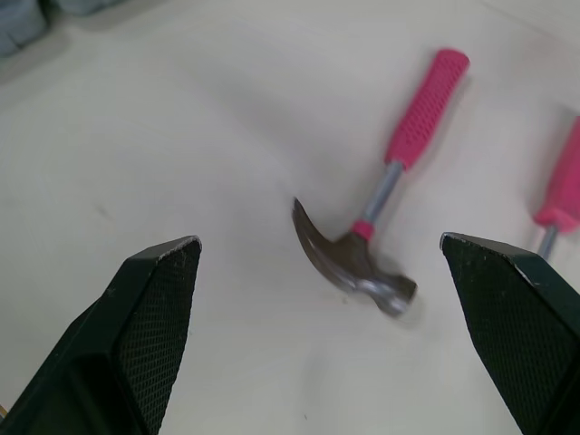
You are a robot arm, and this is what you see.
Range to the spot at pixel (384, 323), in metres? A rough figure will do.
Approximately 0.18 metres
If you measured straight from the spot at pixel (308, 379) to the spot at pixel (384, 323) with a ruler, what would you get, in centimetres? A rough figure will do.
Approximately 5 centimetres
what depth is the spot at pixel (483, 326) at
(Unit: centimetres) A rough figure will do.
Approximately 8 centimetres
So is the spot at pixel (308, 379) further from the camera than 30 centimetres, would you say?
No
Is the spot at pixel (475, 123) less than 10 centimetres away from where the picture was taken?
No
